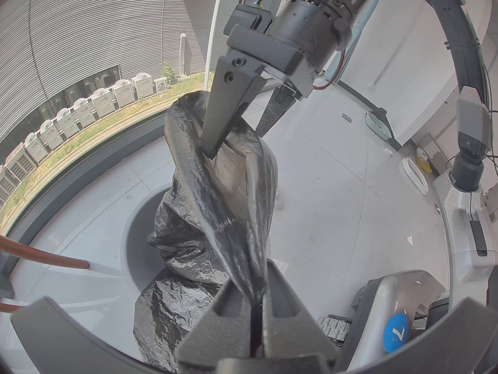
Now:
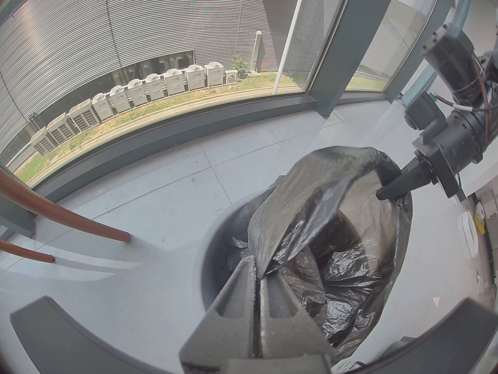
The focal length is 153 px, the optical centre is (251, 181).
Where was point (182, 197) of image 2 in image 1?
[122, 215]
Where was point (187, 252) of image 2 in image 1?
hidden
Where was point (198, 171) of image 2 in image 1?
[131, 188]
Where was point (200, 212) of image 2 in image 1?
hidden
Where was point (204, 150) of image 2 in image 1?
[132, 167]
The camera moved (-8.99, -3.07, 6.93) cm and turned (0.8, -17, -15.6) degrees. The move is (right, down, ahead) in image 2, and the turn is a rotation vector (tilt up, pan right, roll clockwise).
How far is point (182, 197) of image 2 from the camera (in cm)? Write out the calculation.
Match in image 1: (122, 215)
Lens distortion: too large to triangulate
Depth ≈ 42.0 cm
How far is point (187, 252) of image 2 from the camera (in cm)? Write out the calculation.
Match in image 1: hidden, so can't triangulate
Depth ≈ 35.0 cm
